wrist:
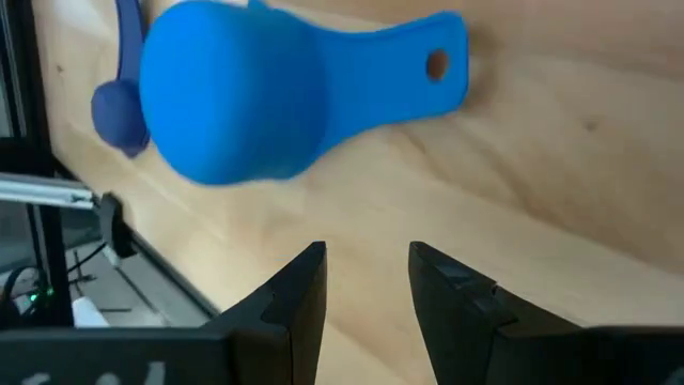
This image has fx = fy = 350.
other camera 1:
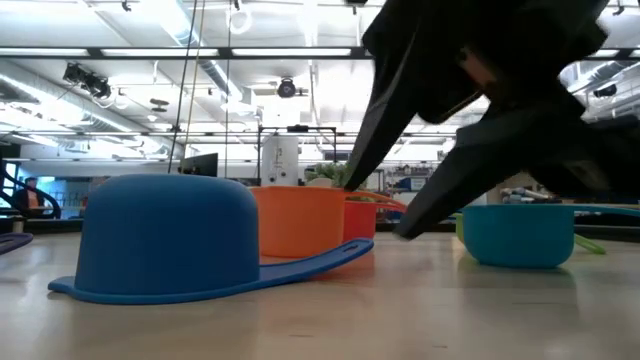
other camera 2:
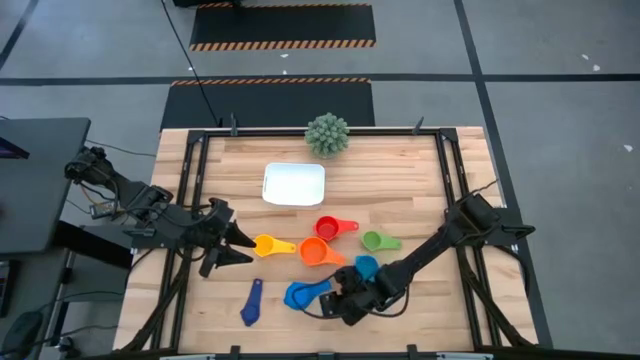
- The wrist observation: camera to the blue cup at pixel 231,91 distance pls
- Around 4 inches.
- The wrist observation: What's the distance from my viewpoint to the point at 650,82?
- Close to 3 inches.
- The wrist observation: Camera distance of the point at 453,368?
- About 3 inches.
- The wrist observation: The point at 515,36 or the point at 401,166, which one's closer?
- Going with the point at 515,36.
